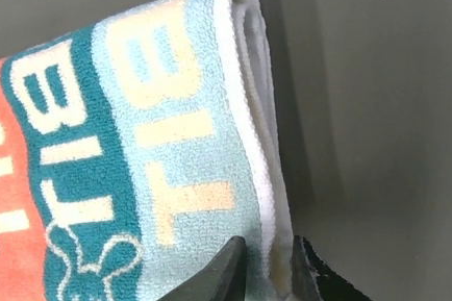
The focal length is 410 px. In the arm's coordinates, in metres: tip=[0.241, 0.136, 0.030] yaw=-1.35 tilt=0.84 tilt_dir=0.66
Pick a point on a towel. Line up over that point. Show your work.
Towel: pixel (110, 149)
Where the gripper would land: (268, 244)
Offset right in the image ~ -0.072 m
Offset up in the image ~ 0.032 m
Image right, in the arm's axes = (cos(yaw), sin(yaw)) = (cos(-1.35), sin(-1.35)) = (0.219, -0.976)
Image up, in the arm's axes = (-sin(yaw), cos(yaw)) = (0.976, 0.219)
Move = offset right * image right + offset up * image up = -0.072 * (0.219, -0.976) + 0.032 * (0.976, 0.219) = (0.015, 0.077) m
Goal = tip + move = (0.241, 0.136) + (0.015, 0.077) = (0.256, 0.213) m
Length of the move = sqrt(0.015**2 + 0.077**2) = 0.078 m
Lined up to begin with (within 0.02 m)? 0.078 >= 0.02, so no
